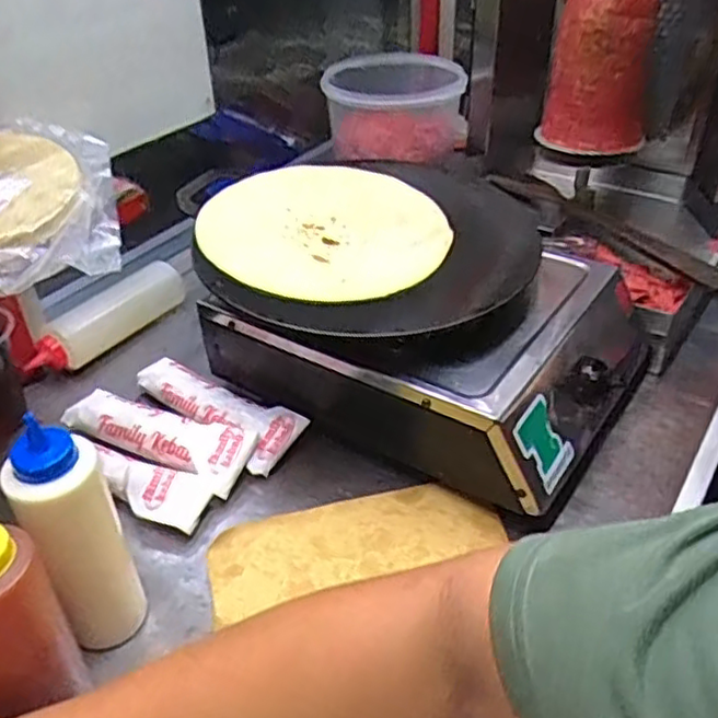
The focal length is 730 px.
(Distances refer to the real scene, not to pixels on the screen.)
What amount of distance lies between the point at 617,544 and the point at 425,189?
56.0cm

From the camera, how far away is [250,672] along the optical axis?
0.345m

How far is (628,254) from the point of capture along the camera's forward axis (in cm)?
89.4

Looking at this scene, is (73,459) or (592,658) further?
(73,459)

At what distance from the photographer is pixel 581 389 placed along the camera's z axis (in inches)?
26.75

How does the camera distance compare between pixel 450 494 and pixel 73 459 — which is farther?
pixel 450 494

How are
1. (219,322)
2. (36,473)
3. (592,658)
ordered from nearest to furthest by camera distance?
(592,658) < (36,473) < (219,322)

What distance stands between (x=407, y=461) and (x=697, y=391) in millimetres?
328

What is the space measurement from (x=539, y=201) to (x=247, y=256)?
0.518 metres

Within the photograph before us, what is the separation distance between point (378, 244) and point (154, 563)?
36.0 centimetres

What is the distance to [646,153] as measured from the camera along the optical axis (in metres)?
1.034

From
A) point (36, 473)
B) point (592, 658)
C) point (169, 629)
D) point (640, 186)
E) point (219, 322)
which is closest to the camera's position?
point (592, 658)

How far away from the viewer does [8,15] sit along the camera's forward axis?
68.7cm

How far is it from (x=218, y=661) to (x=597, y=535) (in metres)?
0.187

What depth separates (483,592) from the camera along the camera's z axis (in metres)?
0.336

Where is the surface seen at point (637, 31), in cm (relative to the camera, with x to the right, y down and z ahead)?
(32.0, -37.7, 84.3)

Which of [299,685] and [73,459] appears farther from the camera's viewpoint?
[73,459]

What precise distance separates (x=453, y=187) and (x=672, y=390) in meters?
0.317

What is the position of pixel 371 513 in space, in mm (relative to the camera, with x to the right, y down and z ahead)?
(11, 137, 649)

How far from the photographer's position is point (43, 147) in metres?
0.543

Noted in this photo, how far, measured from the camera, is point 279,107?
6.194 feet

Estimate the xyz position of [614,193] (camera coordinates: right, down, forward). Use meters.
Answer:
(0.367, -0.238, 1.053)

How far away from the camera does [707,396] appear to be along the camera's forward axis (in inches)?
30.04
